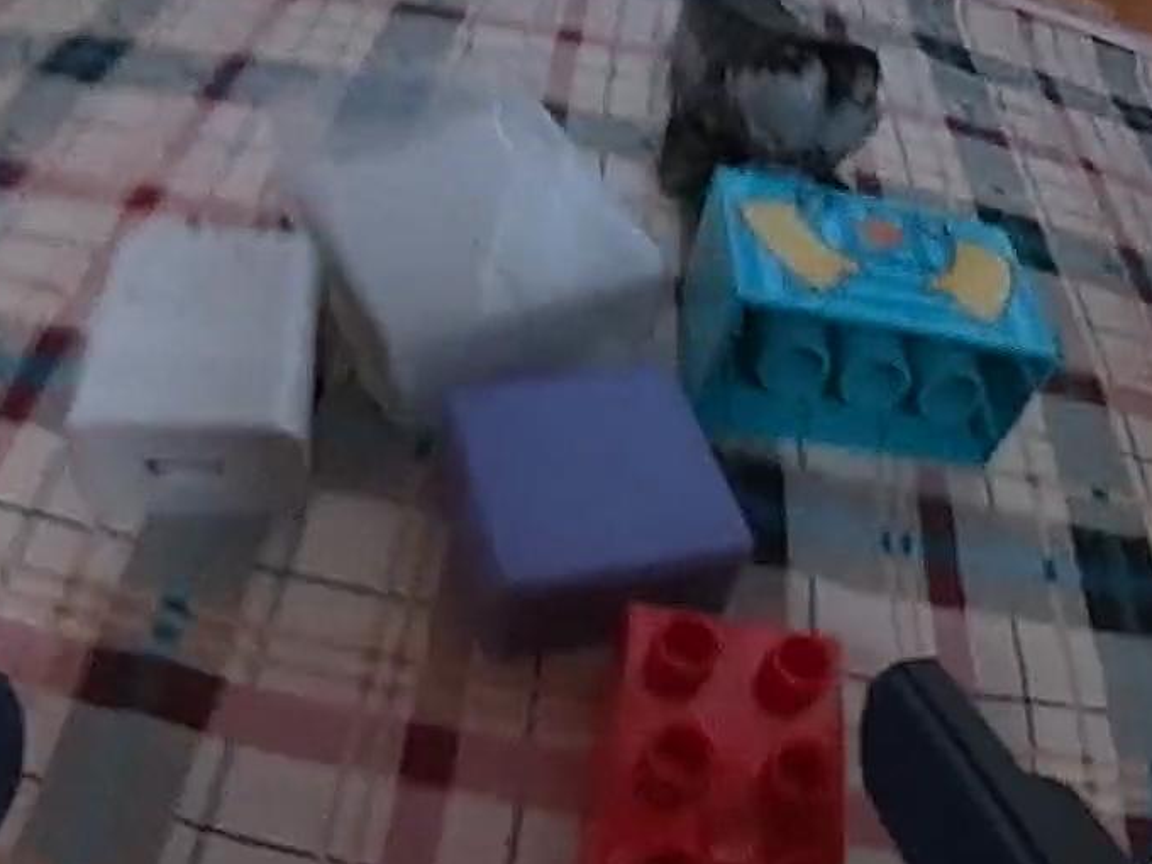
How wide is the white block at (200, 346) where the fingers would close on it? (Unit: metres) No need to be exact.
0.04 m
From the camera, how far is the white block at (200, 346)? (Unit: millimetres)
160 mm
